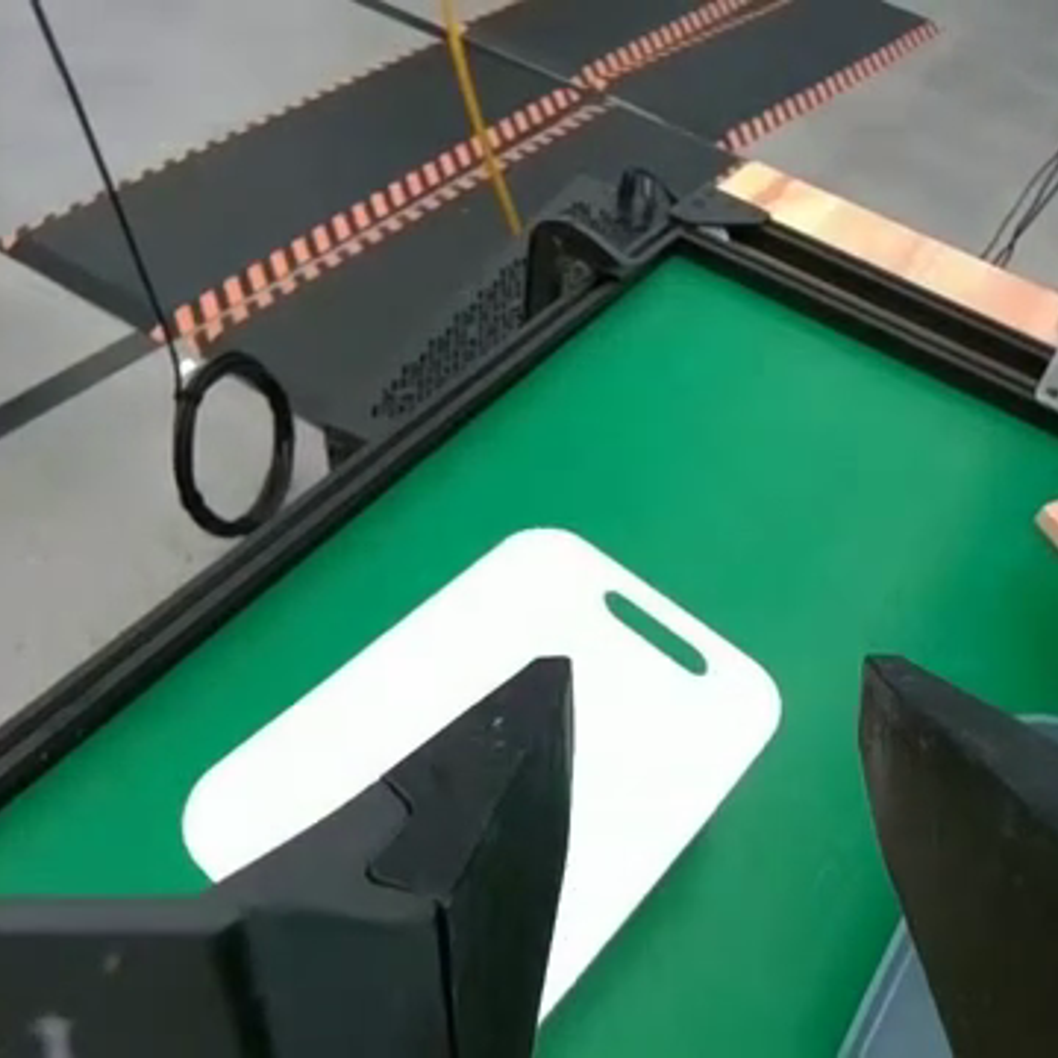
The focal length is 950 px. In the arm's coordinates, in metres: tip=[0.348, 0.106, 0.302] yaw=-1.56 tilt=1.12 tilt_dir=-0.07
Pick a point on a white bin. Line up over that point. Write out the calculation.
White bin: at (639, 750)
Going straight down, the gripper lands: below the image
Error right in the image ≈ 0.039 m
Error up in the image ≈ 0.170 m
Image right, in the arm's axes = (cos(yaw), sin(yaw)) = (cos(-1.56), sin(-1.56)) = (0.011, -1.000)
Image up, in the arm's axes = (-sin(yaw), cos(yaw)) = (1.000, 0.011)
Move = error right × image right + error up × image up = 0.039 × (0.011, -1.000) + 0.170 × (1.000, 0.011) = (0.170, -0.037) m
Target = tip + move = (0.348, 0.106) + (0.170, -0.037) = (0.518, 0.069) m
Length of the move = √(0.170² + (-0.037)²) = 0.174 m
Lined up to begin with (within 0.02 m)? 0.174 ≥ 0.02, so no
